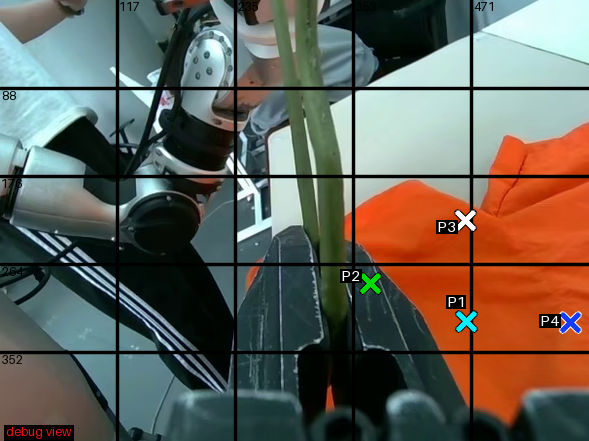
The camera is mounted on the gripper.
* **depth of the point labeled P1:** 25.3 cm
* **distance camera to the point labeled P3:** 31.0 cm
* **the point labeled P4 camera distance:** 22.2 cm
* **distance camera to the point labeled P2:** 7.0 cm
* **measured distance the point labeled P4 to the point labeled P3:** 10.7 cm
